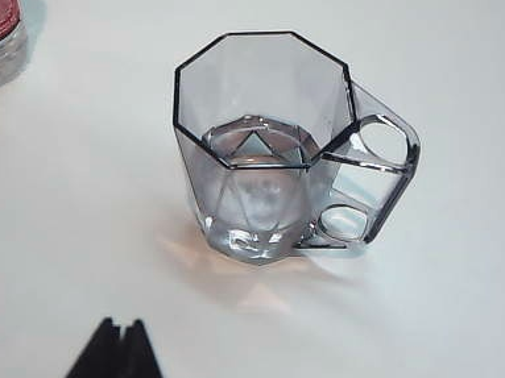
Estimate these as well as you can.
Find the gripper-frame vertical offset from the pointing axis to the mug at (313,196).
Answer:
0.095 m down
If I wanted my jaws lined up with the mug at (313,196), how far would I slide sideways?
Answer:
0.066 m right
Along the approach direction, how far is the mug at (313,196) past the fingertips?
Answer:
0.154 m
